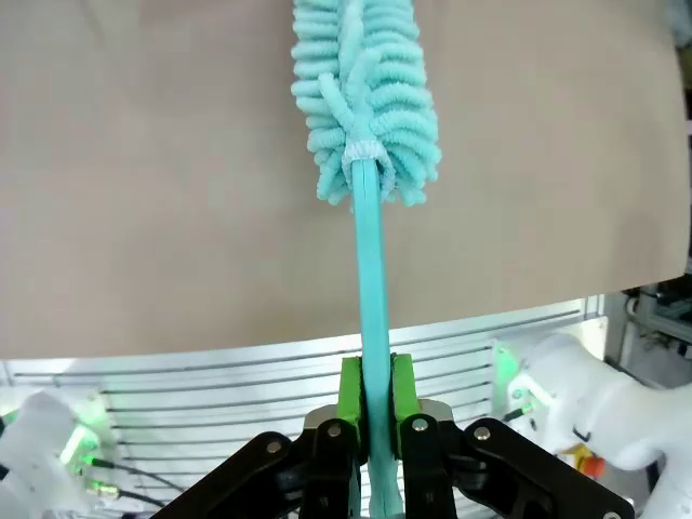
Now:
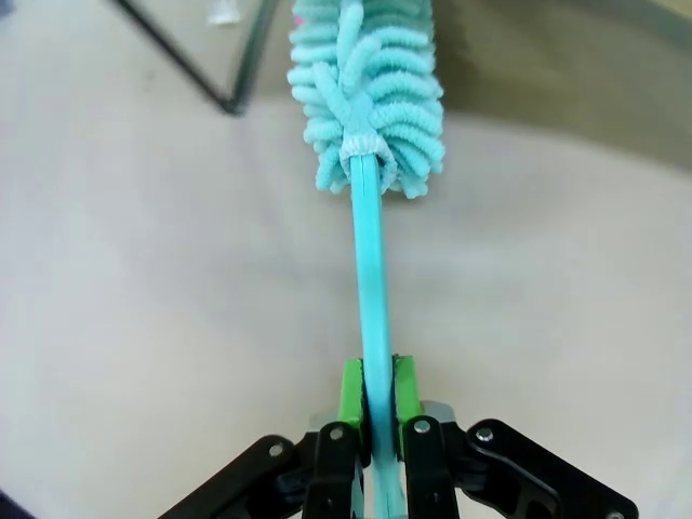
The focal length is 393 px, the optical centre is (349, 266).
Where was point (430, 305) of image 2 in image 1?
[186, 40]
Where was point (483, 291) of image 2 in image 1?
[218, 24]
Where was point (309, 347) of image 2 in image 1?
[121, 88]
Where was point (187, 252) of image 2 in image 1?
[48, 68]
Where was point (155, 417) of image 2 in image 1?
[39, 182]
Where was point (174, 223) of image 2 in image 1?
[40, 57]
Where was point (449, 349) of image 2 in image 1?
[202, 61]
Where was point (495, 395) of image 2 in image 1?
[239, 80]
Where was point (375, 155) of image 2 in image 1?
moved
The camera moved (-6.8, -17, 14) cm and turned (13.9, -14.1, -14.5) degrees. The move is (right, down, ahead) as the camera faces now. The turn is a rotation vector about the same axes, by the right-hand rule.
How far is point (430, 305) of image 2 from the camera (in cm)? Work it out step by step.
Match in image 1: (186, 40)
Lens distortion: too large to triangulate
Depth by eye ~ 22.2 cm
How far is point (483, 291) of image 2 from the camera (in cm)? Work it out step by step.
Match in image 1: (218, 24)
Lens distortion: too large to triangulate
Depth by eye ~ 21.9 cm
